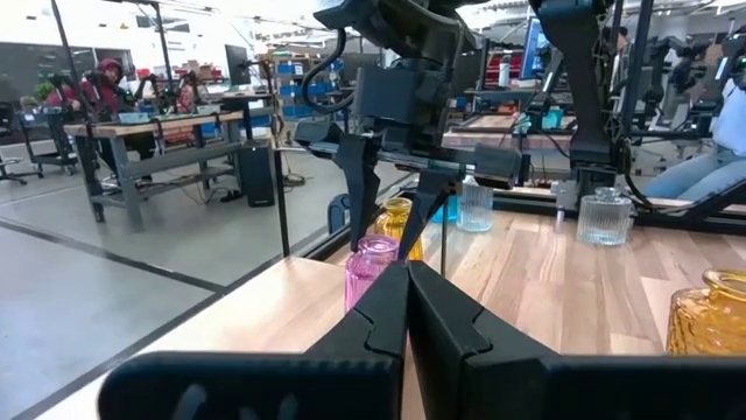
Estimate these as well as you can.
<question>Using top-left origin pixel coordinates, which of the amber vase seen at [708, 309] or the yellow vase seen at [392, 221] has the minimum vertical coordinate?</question>
<answer>the yellow vase</answer>
<question>Would shifting the ribbed pink vase seen at [368, 261] to the right, in the camera's view, reduce its clearance from the amber vase seen at [708, 309]?</question>
<answer>yes</answer>
<question>Should I tell a person facing the camera to turn to their left from the ribbed pink vase seen at [368, 261] to find the amber vase seen at [708, 309]?</question>
<answer>yes</answer>
<question>Which has less clearance from the photo's top edge, the amber vase seen at [708, 309] or the yellow vase seen at [392, 221]?</question>
<answer>the yellow vase</answer>
